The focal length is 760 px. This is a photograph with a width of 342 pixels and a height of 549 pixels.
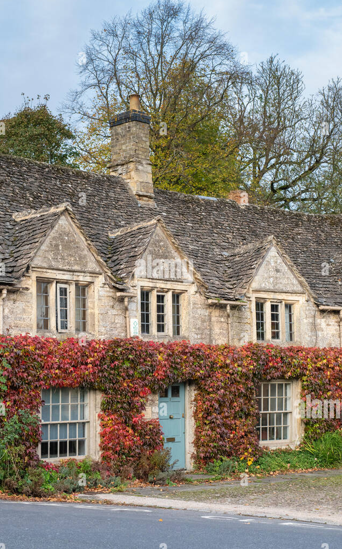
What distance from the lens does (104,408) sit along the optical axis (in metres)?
17.9

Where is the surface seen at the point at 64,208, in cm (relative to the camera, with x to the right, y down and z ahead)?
(-260, -160, 1865)

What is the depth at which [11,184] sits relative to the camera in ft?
69.6

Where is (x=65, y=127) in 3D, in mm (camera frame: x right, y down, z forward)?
(-5253, -7331, 38224)

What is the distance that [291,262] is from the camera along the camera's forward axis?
2324 centimetres

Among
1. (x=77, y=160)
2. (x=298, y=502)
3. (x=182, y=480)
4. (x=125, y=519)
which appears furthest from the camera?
(x=77, y=160)

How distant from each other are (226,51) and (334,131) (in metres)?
8.42

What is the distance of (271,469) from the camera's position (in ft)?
65.2

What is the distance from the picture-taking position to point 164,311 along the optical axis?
20.4 m

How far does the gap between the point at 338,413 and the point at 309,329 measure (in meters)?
2.70

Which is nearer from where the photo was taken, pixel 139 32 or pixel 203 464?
pixel 203 464

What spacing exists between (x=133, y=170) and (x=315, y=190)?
20.1 metres

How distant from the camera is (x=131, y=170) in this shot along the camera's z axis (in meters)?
24.8

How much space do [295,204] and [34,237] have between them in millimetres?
27067

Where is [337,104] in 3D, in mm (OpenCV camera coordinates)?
(10171, -10381, 47106)

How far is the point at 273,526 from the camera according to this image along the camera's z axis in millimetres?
10930

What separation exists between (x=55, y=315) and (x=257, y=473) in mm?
6533

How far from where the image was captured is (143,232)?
67.3ft

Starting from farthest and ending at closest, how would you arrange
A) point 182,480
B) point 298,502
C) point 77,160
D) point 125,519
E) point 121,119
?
point 77,160 → point 121,119 → point 182,480 → point 298,502 → point 125,519

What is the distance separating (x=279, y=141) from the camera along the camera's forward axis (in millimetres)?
43774

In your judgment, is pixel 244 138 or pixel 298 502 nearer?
pixel 298 502

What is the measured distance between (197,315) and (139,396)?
336 centimetres
